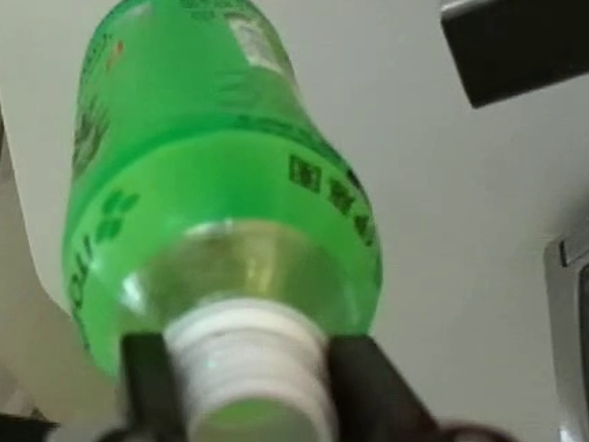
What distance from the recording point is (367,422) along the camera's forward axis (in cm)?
15.5

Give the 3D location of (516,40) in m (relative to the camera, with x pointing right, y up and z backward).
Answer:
(0.056, 0.047, -0.289)

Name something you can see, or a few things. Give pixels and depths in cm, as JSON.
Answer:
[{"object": "bottle", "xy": [220, 167], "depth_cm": 19.9}]

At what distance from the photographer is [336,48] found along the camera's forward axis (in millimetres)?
619

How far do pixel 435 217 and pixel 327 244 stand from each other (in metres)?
0.477

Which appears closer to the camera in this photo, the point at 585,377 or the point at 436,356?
the point at 585,377

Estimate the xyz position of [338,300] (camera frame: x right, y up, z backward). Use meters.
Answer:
(0.008, -0.016, -0.200)

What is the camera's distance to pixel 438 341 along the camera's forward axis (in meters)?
0.720

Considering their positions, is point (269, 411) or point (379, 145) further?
point (379, 145)

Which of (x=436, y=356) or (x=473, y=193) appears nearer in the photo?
(x=473, y=193)

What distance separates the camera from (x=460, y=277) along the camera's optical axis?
692mm

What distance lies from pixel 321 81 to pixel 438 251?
14.0 cm

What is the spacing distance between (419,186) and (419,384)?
0.161m

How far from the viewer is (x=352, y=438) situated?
0.164 metres

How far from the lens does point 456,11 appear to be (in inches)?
11.33

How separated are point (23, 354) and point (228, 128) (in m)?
1.006

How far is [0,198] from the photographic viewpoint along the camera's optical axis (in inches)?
40.81

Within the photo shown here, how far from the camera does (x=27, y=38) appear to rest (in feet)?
2.101
